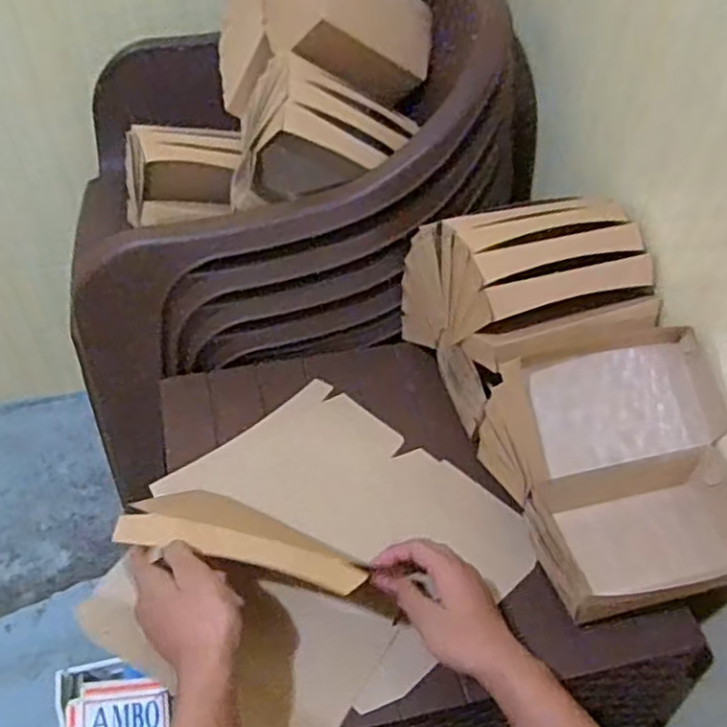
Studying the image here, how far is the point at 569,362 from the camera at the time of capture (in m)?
0.652

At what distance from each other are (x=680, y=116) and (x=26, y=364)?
1.416 m

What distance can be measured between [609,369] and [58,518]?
1178mm

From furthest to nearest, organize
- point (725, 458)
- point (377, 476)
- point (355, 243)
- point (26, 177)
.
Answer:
point (26, 177)
point (355, 243)
point (377, 476)
point (725, 458)

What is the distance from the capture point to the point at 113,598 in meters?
0.581

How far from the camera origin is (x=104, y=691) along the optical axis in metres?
1.007

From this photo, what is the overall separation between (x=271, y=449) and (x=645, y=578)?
397 millimetres

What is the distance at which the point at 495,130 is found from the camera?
33.54 inches

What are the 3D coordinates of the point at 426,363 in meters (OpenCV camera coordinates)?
(0.077, 0.011, 0.847)

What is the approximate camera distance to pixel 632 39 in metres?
0.752

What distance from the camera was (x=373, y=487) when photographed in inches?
28.64

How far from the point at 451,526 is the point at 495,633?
19.0cm

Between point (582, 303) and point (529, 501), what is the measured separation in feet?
0.659

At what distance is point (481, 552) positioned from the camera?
667 mm

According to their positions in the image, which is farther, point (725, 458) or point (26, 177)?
point (26, 177)

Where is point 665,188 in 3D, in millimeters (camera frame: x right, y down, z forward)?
(293, -158, 710)

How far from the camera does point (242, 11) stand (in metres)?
0.985

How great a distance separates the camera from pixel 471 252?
0.676m

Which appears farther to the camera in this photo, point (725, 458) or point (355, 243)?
point (355, 243)

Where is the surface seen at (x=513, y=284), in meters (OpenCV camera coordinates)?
(0.140, -0.064, 0.666)

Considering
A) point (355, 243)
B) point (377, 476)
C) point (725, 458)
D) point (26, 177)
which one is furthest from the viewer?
point (26, 177)

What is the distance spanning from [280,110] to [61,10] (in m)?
0.635
